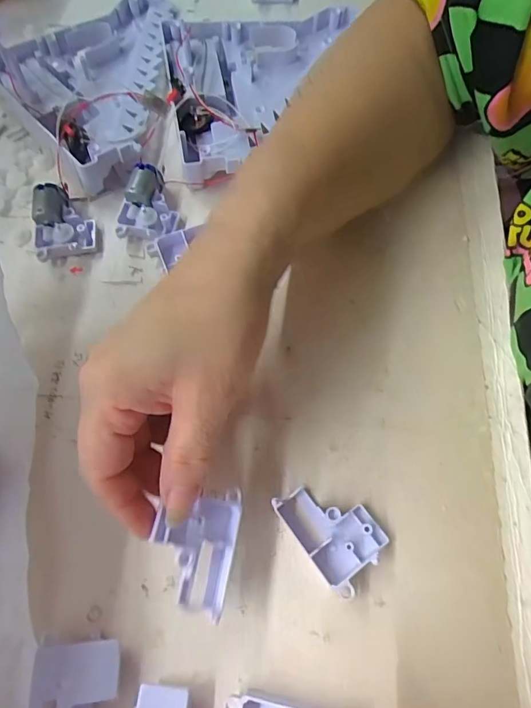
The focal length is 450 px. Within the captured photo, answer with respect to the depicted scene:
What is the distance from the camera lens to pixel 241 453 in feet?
0.781

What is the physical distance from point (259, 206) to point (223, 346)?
2.46 inches

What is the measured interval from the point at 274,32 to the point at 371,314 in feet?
0.762

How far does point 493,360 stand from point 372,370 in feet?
0.230

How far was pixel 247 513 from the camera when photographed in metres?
0.230

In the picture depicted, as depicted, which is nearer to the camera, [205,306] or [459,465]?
[205,306]

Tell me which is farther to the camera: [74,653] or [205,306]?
[74,653]

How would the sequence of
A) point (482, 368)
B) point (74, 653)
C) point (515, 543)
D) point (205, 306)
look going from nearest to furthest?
point (205, 306) < point (74, 653) < point (515, 543) < point (482, 368)

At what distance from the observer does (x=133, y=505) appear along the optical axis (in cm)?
19.1

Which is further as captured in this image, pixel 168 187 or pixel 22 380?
pixel 168 187

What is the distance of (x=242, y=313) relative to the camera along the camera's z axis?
0.175 metres

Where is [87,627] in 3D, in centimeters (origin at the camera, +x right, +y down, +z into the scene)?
(-8.3, 12.7, 20.9)

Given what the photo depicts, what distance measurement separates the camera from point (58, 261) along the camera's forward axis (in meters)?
0.285

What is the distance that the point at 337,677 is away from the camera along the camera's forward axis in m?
0.199

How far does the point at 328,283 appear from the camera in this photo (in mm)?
264

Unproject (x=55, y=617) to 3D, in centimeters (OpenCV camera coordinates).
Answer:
(-9.8, 12.3, 20.9)

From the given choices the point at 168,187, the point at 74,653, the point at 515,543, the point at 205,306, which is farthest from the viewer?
the point at 168,187

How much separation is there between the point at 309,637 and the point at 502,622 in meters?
0.089

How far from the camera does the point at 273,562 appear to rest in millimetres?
219

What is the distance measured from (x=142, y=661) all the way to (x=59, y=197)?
265 mm

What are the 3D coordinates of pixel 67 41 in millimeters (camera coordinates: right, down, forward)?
(-146, -230, 330)

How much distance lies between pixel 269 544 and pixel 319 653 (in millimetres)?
51

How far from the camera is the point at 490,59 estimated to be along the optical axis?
9.06 inches
